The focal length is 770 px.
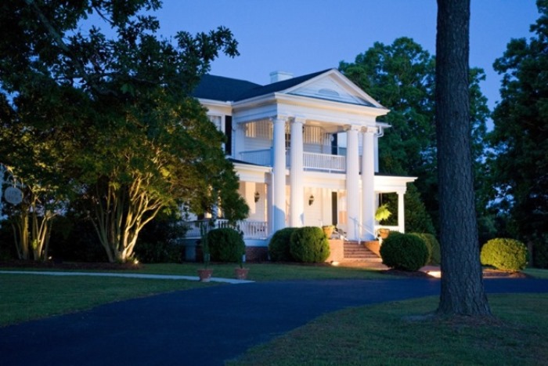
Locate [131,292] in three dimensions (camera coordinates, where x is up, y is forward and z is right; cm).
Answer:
(-244, 1719, -319)

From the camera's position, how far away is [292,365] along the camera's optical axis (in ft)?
29.7

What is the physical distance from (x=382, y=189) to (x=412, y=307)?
81.6 ft

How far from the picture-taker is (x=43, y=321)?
1255 cm

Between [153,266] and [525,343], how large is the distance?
1813 centimetres

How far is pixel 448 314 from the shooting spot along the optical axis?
12180 millimetres

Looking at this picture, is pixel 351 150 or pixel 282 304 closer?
pixel 282 304

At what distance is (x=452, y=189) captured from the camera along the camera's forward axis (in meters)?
12.5

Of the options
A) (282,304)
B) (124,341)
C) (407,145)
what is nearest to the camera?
(124,341)

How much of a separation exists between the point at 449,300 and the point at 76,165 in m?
15.2

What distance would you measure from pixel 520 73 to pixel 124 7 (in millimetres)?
19688

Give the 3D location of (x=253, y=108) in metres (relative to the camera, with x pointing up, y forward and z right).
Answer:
(3.45, 35.78, -0.96)

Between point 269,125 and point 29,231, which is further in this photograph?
point 269,125

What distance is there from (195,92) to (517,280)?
1710 cm

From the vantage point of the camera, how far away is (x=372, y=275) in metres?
26.7

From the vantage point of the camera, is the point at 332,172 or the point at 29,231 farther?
the point at 332,172

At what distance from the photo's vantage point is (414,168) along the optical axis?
50.8m

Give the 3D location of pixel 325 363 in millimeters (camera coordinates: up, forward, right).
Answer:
(-2141, 9164, 610)

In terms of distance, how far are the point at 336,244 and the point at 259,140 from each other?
7.64 metres

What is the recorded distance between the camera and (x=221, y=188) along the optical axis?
26.6 meters

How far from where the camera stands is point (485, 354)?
986 centimetres

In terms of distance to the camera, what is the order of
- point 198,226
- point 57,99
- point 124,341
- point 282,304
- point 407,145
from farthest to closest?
point 407,145 > point 198,226 > point 282,304 > point 57,99 > point 124,341

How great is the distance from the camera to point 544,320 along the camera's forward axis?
523 inches
